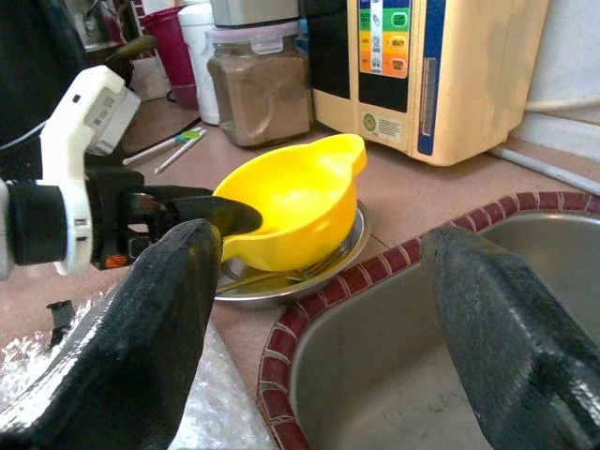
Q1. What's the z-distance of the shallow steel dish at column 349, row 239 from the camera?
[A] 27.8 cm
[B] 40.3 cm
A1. [A] 27.8 cm

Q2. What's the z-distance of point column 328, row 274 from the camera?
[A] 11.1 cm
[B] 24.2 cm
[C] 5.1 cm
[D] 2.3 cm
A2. [B] 24.2 cm

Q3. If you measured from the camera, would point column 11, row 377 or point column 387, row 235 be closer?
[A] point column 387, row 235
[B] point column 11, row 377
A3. [B] point column 11, row 377

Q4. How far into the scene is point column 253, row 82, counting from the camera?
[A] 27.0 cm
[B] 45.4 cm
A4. [B] 45.4 cm

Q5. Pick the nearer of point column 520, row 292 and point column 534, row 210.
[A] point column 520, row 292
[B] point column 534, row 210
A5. [A] point column 520, row 292

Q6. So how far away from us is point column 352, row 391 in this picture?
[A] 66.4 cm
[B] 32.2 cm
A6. [B] 32.2 cm

